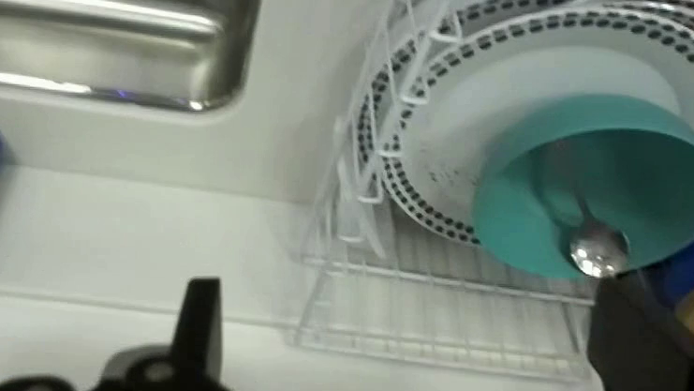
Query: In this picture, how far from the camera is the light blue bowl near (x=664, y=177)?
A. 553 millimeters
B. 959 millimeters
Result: A
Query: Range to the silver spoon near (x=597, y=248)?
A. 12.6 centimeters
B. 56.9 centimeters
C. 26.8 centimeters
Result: B
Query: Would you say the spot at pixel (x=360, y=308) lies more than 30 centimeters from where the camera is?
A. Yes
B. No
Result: A
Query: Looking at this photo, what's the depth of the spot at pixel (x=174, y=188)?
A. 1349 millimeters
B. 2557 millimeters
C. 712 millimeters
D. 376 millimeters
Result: C
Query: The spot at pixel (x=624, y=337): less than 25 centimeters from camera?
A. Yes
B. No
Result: A
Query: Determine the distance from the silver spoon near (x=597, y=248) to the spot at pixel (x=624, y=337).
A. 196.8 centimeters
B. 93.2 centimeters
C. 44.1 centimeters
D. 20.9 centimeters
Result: C
